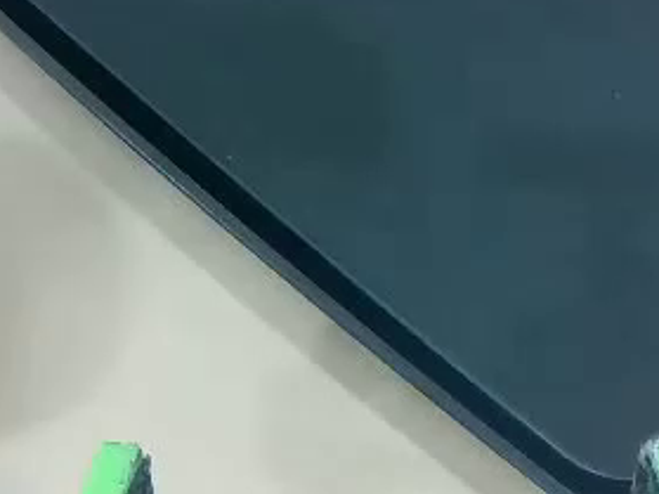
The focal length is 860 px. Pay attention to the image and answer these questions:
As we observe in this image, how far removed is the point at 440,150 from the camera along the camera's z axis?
269 mm

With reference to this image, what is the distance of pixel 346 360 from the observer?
26.2cm

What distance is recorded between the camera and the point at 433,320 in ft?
0.86

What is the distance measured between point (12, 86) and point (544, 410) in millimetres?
199

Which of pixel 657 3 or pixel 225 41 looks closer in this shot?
pixel 225 41

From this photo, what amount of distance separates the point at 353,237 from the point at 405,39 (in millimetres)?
68

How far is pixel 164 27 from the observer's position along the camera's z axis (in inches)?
10.34

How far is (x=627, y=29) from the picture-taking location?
28.3cm

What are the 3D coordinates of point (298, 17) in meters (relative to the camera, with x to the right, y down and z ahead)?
(-0.011, -0.074, 0.269)

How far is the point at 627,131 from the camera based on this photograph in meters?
0.28

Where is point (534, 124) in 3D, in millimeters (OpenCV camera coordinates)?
(68, -41, 275)

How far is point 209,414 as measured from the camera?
25.4 cm

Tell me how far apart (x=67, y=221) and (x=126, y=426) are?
2.56 inches

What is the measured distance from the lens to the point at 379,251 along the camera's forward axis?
26.3cm

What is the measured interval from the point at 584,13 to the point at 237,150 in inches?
5.14

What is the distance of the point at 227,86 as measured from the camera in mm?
263

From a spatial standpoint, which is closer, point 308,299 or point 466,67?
point 308,299

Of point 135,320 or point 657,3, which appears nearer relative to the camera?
point 135,320

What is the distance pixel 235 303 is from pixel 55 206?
0.208 ft

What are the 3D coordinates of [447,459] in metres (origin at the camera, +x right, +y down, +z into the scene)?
(0.037, 0.067, 0.262)

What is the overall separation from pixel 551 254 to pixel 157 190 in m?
0.13
